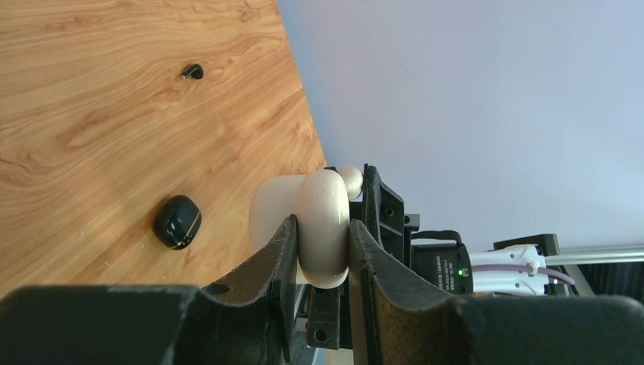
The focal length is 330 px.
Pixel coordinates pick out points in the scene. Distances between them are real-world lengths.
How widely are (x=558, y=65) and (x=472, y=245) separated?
0.494 metres

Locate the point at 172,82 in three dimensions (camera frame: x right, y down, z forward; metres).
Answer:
(-0.176, -0.117, 0.370)

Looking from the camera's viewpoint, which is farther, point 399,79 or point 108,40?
point 399,79

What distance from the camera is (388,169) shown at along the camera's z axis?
0.857 metres

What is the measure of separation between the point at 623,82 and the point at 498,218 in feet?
1.279

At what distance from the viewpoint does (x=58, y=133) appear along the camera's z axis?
24.9 cm

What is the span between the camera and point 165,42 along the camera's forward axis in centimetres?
36.7

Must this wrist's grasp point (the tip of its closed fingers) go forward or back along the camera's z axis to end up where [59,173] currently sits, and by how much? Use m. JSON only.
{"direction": "forward", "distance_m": 0.097}

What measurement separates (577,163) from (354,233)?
84.7cm

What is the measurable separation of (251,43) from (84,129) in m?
0.354

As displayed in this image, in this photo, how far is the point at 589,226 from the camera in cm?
82.6

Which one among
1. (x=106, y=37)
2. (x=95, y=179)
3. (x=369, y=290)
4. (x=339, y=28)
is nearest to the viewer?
(x=369, y=290)

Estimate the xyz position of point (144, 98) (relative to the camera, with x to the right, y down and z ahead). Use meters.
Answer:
(-0.186, -0.088, 0.331)

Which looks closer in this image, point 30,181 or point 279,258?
point 279,258

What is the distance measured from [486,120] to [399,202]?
0.629 m

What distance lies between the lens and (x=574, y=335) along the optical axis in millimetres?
34

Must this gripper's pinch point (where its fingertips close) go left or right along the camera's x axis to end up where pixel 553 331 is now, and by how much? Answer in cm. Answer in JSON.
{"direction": "right", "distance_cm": 2.6}

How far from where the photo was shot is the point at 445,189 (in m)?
0.856

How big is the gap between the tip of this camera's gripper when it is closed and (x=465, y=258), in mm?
196

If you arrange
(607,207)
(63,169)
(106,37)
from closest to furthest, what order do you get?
(63,169) < (106,37) < (607,207)

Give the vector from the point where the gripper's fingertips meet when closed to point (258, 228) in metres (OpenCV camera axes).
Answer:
(-0.032, 0.003, 0.009)

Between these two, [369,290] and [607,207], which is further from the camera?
[607,207]

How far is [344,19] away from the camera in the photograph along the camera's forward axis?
2.281 ft

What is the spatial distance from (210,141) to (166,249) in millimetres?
149

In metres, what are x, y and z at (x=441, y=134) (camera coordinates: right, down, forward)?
(0.272, -0.121, 0.783)

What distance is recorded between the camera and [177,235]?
32.1 centimetres

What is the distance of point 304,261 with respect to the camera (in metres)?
0.137
